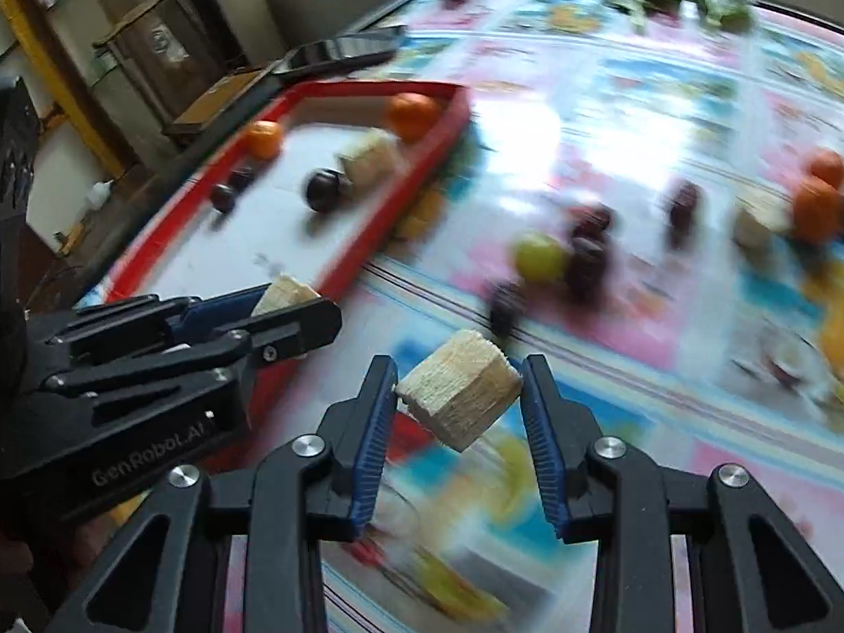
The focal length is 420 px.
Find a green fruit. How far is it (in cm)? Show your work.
Pixel: (540, 257)
Edges: (510, 251), (564, 265)
Apparent size = sqrt((564 - 510)^2 + (265 - 251)^2) = 56 px
Real size: about 2.7 cm
Distance = focal length * real size / apparent size = 420 * 2.7 / 56 = 20.2 cm
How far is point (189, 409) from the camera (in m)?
0.079
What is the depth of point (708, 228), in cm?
20.2
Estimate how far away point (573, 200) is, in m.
0.236
